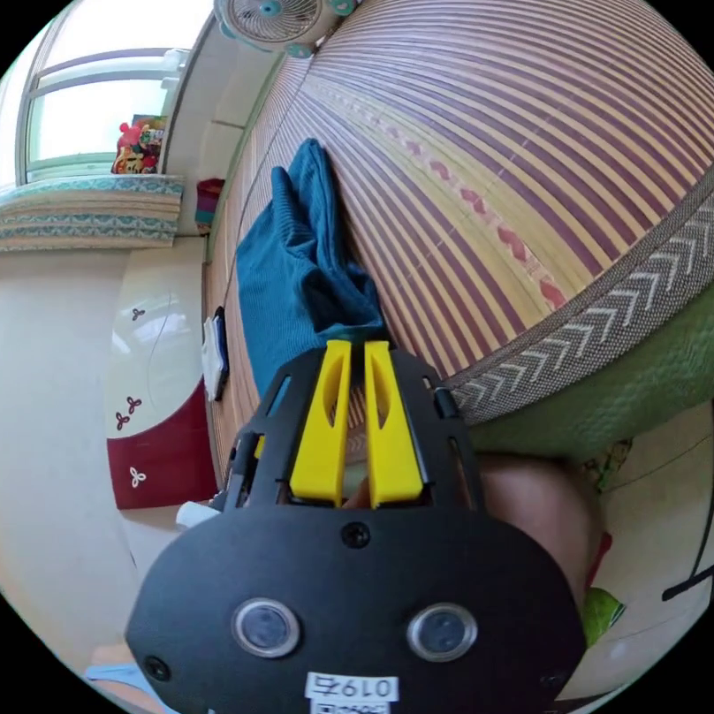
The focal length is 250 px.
- closer to camera (the surface at [234, 379] vs the surface at [195, 429]): The surface at [234, 379].
- 3D dist the surface at [234, 379] to the surface at [195, 429]: 735mm.
- deeper object, the surface at [502, 224] vs the surface at [171, 397]: The surface at [171, 397].
- the surface at [406, 306] depth estimate: 231mm.
